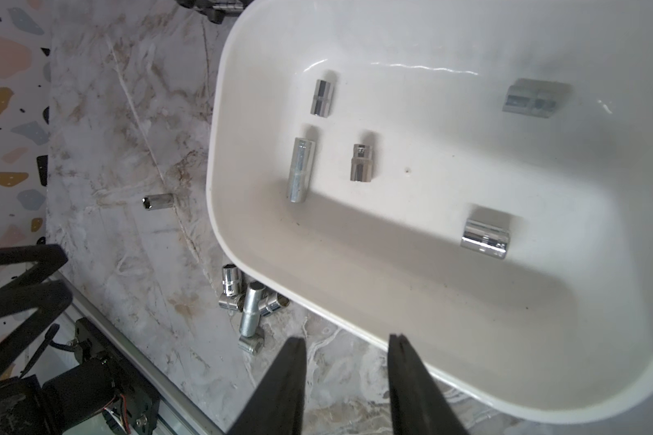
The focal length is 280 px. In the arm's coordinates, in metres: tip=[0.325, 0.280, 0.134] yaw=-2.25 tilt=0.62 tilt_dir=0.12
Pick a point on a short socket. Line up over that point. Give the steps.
Short socket: at (363, 151)
Where the gripper would land: (421, 262)
Error right in the image ≈ -0.039 m
Error up in the image ≈ 0.074 m
Image right, in the arm's axes = (cos(yaw), sin(yaw)) = (cos(-2.25), sin(-2.25)) = (-0.628, -0.778)
Image up, in the arm's axes = (-sin(yaw), cos(yaw)) = (0.778, -0.628)
Move = error right × image right + error up × image up = -0.039 × (-0.628, -0.778) + 0.074 × (0.778, -0.628) = (0.082, -0.016) m
Target = tip + move = (0.325, 0.280) + (0.082, -0.016) = (0.407, 0.264) m
Length of the move = √(0.082² + (-0.016)²) = 0.084 m
Lined up before moving (within 0.02 m)? 0.084 ≥ 0.02, so no
